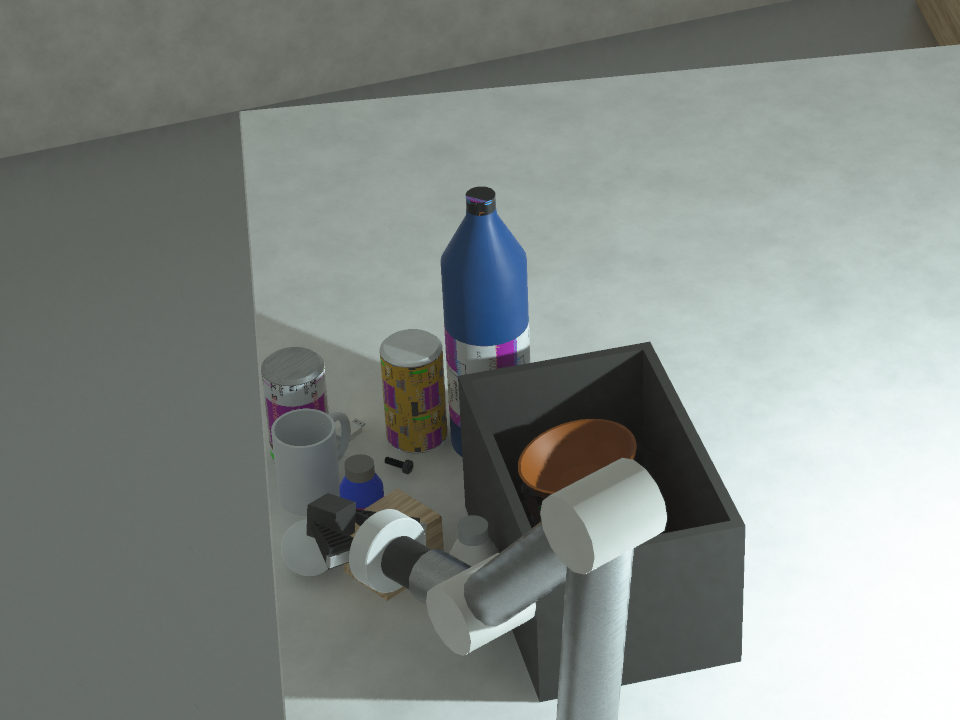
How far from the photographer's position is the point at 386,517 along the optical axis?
7.687ft

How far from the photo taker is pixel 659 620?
2350 millimetres

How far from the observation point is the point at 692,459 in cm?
241.4

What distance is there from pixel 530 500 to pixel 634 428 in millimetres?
149

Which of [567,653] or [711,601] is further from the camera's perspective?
[711,601]

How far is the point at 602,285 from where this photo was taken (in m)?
2.923

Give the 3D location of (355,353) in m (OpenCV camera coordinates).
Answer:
(-0.140, -0.007, 2.835)

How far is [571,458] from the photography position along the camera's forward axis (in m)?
2.510

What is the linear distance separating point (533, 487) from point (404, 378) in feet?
0.819

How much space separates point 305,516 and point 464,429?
0.206 meters

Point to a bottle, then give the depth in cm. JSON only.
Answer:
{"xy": [482, 299], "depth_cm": 253.8}

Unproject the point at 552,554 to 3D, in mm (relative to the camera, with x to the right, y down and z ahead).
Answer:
(59, 157, 2033)

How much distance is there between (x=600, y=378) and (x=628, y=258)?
45.0 cm

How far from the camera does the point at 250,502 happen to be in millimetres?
3981

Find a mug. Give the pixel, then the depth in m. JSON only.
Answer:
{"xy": [308, 456], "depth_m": 2.562}

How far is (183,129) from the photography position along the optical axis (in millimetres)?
4911

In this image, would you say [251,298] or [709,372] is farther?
[251,298]

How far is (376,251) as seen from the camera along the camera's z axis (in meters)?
2.999

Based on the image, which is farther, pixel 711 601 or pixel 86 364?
pixel 86 364
